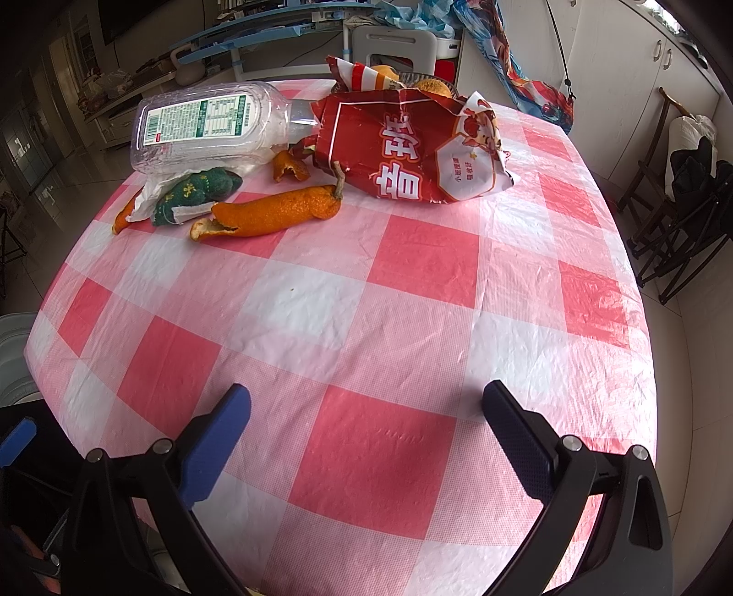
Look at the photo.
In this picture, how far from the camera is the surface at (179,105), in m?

Depth: 0.115 m.

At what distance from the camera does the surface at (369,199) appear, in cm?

Around 17.6 cm.

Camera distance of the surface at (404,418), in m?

I'd estimate 0.110 m.

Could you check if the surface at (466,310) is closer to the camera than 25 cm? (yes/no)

Yes

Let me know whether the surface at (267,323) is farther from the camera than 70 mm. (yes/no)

Yes

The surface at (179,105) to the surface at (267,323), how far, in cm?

About 15.6 cm, straight-line.

